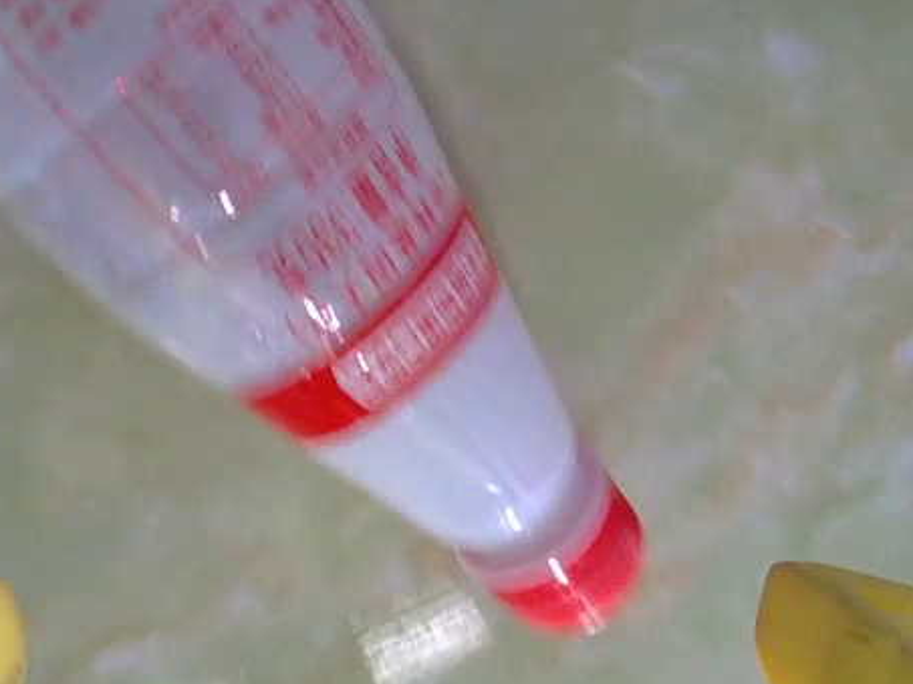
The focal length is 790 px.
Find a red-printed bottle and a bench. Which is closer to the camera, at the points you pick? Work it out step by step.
Red-printed bottle: at (331, 222), depth ≈ 9.3 cm
Bench: at (770, 122), depth ≈ 15.6 cm
Comparison: 9.3 < 15.6
Answer: red-printed bottle
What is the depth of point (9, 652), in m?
0.091
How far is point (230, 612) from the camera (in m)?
0.153
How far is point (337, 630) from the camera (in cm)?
15.8
